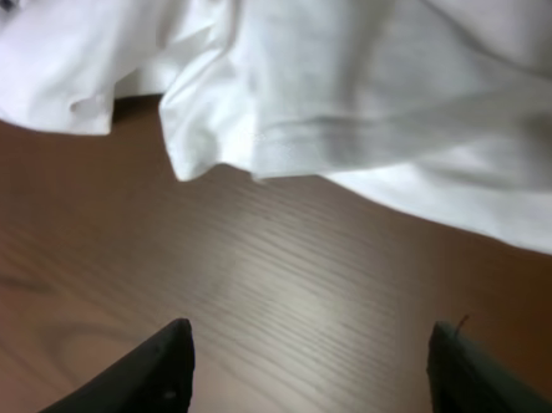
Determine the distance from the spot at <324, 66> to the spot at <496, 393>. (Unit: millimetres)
Somewhere around 132 millimetres.
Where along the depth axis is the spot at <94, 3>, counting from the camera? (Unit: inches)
Close to 7.0 inches.
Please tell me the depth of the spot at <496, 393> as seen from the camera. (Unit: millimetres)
That's 60 millimetres.
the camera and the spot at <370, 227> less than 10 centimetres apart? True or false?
false
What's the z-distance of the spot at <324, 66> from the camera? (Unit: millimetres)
It's about 160 millimetres away.
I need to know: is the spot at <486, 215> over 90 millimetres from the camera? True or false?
true
